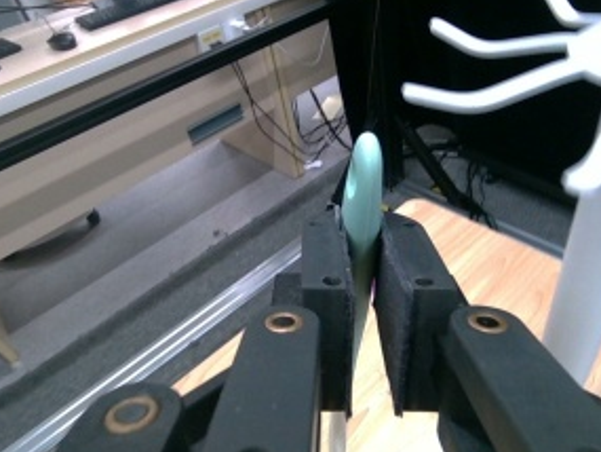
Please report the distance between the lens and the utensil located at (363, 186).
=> Approximately 0.09 metres
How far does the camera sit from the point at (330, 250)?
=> Approximately 0.09 metres
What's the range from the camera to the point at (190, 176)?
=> Approximately 2.00 metres
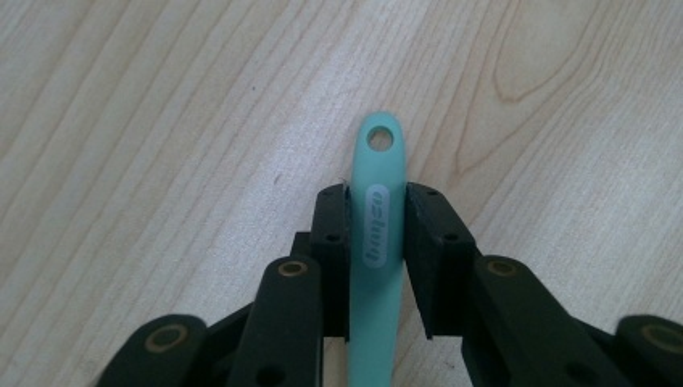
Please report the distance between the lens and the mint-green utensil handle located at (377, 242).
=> Approximately 0.09 metres
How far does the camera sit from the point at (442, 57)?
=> Approximately 0.11 metres
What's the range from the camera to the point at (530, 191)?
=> Approximately 0.11 metres
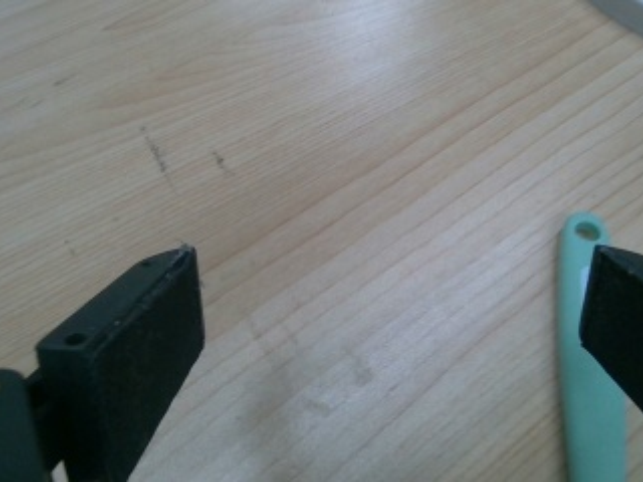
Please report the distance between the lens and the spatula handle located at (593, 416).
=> Approximately 0.11 metres
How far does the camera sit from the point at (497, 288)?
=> Approximately 0.14 metres
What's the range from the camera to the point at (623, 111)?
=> Approximately 0.17 metres
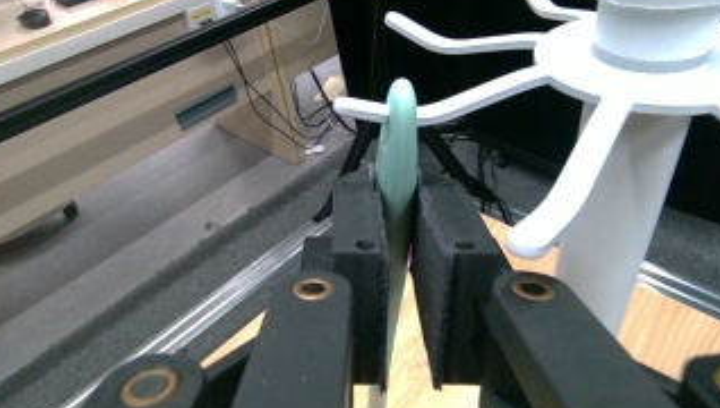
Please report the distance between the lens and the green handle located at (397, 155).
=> Approximately 0.09 metres
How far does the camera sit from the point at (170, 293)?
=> Approximately 1.42 metres
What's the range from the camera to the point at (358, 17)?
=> Approximately 1.38 metres
